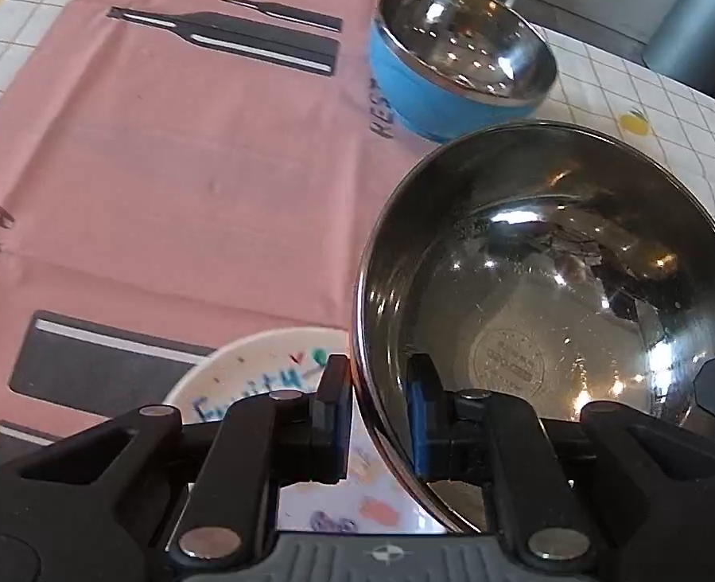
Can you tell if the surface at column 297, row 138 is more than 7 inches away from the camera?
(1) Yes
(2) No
(1)
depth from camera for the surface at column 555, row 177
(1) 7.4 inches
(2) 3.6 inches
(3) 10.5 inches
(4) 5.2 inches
(1)
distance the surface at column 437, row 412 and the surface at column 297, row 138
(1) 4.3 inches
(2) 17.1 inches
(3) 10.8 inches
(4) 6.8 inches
(3)
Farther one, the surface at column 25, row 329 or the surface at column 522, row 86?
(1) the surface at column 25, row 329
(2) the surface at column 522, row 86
(2)
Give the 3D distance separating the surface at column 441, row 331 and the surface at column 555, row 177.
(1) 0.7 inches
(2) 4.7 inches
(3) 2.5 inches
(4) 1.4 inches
(3)
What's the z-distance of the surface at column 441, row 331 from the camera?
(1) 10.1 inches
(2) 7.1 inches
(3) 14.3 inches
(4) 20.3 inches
(2)
